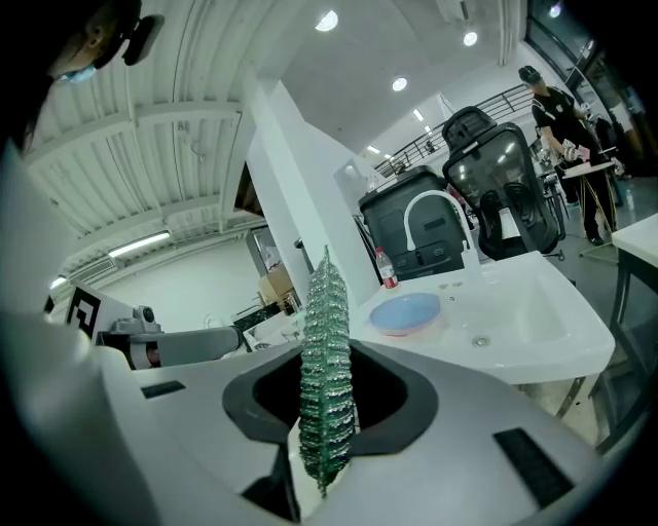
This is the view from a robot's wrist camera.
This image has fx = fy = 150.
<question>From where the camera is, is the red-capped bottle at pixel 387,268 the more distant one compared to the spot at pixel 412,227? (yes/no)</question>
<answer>no</answer>
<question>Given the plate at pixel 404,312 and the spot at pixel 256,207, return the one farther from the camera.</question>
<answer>the spot at pixel 256,207</answer>
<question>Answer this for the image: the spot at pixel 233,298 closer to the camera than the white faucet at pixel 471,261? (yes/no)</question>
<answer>no</answer>
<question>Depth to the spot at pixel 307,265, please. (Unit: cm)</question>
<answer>154.5 centimetres</answer>
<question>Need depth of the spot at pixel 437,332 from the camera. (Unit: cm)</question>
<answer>35.9 centimetres</answer>
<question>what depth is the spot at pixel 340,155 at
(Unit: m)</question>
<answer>2.633 metres</answer>
